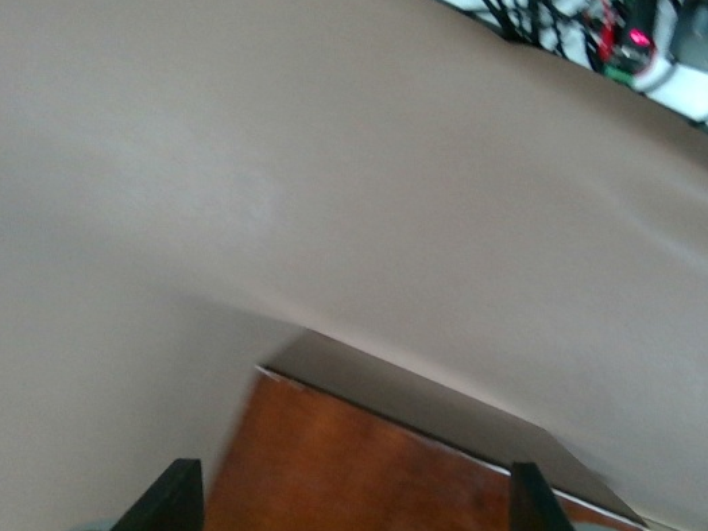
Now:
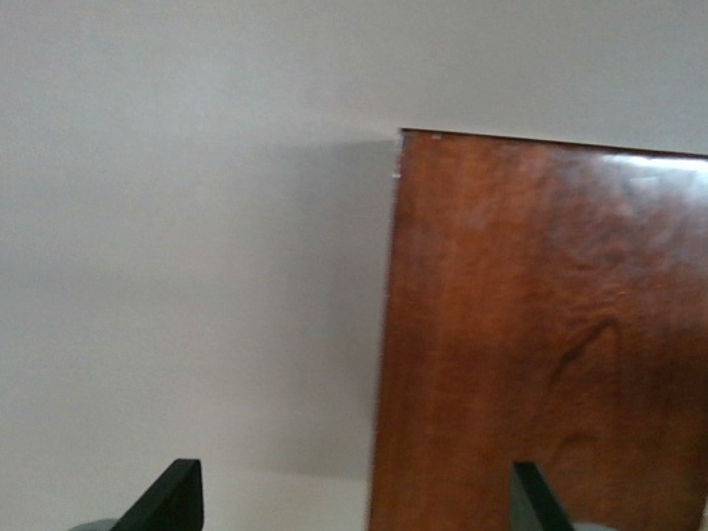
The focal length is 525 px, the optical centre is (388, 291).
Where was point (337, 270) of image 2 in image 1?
[200, 437]
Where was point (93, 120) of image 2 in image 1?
[2, 206]
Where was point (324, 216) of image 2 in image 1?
[205, 377]
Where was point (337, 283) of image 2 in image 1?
[195, 451]
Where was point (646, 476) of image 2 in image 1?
out of view
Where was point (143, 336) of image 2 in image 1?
out of view
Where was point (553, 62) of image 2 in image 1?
[474, 303]
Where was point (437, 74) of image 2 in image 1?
[361, 278]
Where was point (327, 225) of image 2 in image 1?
[204, 387]
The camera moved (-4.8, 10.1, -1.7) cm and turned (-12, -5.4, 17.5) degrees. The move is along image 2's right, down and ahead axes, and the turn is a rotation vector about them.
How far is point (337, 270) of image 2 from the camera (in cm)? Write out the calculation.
Same point in image 1: (200, 437)
Lens distortion: small
With the camera's turn undone = (200, 437) rotated by (12, 5.4, -17.5) degrees = (293, 362)
Disparity in y = 362 - 270 = 92 px
Pixels from centre = 362 - 291 = 71 px
Depth = (focal length * move down - pixels from centre * move ahead) / disparity = (525 * 10.1 - 71 * (-1.7)) / 92 = (5302.5 - (-120.7)) / 92 = 5423.2 / 92 = 58.9 cm
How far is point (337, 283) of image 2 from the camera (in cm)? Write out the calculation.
Same point in image 1: (195, 451)
Lens distortion: small
With the camera's turn undone = (195, 451) rotated by (12, 5.4, -17.5) degrees = (293, 375)
Disparity in y = 375 - 283 = 92 px
Pixels from centre = 375 - 291 = 84 px
Depth = (focal length * move down - pixels from centre * move ahead) / disparity = (525 * 10.1 - 84 * (-1.7)) / 92 = (5302.5 - (-142.8)) / 92 = 5445.3 / 92 = 59.2 cm
